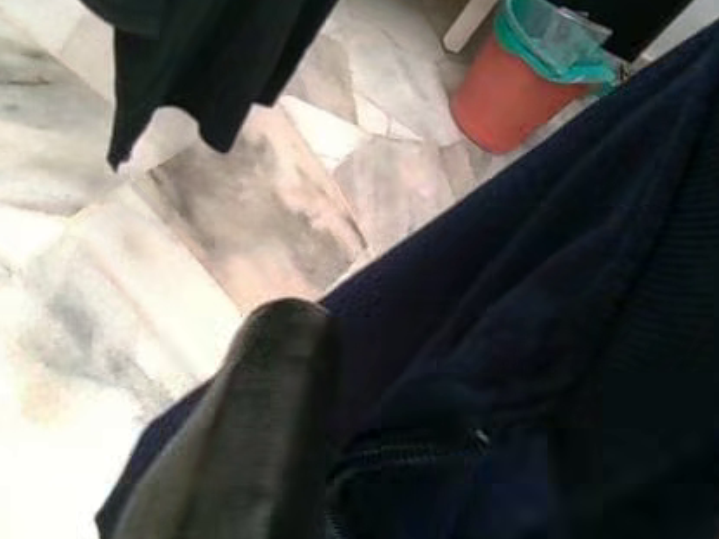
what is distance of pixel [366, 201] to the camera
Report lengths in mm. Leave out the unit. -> 1207
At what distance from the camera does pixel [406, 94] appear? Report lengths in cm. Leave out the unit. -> 146.9
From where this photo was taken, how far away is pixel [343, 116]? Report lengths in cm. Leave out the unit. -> 131.2
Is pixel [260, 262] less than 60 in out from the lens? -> Yes
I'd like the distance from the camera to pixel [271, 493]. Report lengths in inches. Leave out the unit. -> 2.7
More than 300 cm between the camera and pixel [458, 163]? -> No
